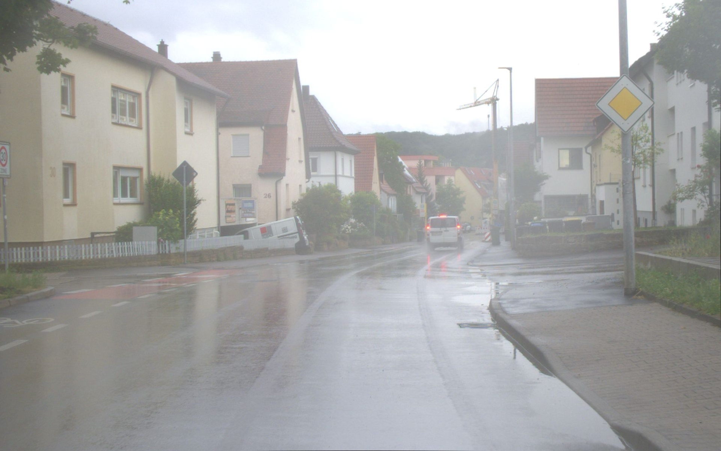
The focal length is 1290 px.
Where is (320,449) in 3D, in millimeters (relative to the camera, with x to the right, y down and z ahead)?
(-238, 1456, 8263)

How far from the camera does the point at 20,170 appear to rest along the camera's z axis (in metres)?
33.5

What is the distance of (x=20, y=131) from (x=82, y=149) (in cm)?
269

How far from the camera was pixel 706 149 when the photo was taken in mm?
42424

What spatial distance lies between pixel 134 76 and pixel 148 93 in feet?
8.05

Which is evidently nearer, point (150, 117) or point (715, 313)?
point (715, 313)

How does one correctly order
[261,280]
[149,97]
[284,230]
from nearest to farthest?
[149,97] < [284,230] < [261,280]

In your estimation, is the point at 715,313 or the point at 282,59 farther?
the point at 282,59

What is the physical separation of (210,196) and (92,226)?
7.63 metres

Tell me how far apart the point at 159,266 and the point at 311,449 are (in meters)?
26.0

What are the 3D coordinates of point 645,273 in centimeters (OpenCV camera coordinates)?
(436, 79, 1949)

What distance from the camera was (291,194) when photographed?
70.4 m

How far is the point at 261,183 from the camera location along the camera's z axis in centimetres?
7083

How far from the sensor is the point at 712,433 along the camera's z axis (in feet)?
27.1

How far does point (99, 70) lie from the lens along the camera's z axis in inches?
1677

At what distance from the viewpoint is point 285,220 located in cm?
6293

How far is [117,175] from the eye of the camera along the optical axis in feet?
145

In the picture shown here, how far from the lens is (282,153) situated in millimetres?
70473

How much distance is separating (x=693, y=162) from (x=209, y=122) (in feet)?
65.3

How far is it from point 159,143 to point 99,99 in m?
7.05

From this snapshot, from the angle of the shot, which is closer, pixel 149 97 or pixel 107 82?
pixel 107 82

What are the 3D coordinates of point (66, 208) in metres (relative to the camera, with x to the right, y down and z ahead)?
(-8.92, -0.39, 39.32)

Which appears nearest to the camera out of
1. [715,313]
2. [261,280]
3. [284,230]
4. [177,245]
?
[715,313]
